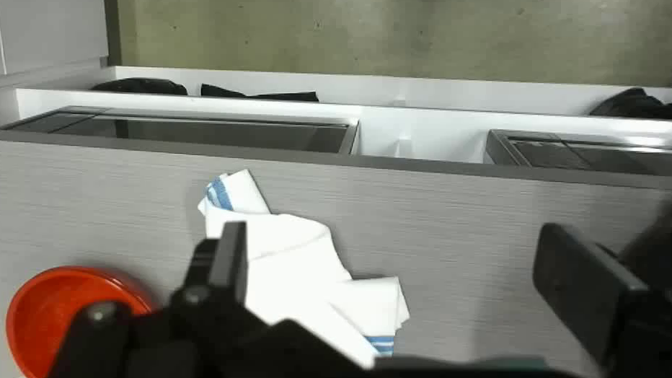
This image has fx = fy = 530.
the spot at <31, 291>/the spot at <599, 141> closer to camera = spot at <31, 291>
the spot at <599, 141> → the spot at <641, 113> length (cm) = 32.0
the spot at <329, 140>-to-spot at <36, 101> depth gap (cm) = 19.5
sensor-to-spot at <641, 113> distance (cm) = 107.8
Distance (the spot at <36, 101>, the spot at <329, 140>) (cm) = 58.8
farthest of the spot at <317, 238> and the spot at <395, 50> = spot at <395, 50>
